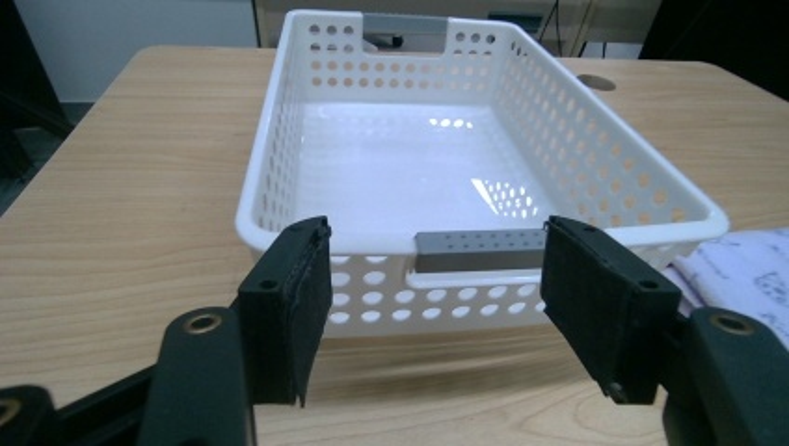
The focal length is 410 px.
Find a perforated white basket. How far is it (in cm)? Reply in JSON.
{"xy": [453, 140], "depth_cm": 36.7}
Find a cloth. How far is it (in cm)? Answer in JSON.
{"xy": [730, 275], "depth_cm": 23.3}
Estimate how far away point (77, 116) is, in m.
1.27
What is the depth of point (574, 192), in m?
0.28
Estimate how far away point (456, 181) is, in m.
0.32
